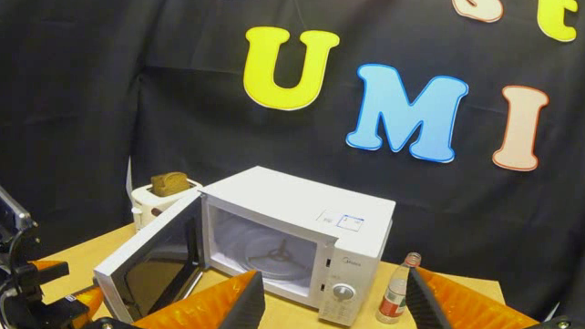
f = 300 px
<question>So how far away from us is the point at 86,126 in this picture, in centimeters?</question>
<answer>99.1 centimetres</answer>
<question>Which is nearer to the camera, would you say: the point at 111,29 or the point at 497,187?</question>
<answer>the point at 497,187</answer>
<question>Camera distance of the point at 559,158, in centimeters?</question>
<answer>63.2 centimetres</answer>
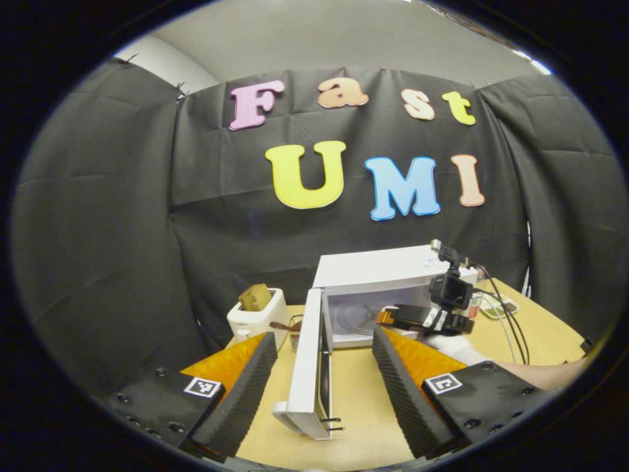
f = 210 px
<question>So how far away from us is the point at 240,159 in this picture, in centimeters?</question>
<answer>86.2 centimetres</answer>
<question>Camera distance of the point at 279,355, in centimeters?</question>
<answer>56.2 centimetres</answer>
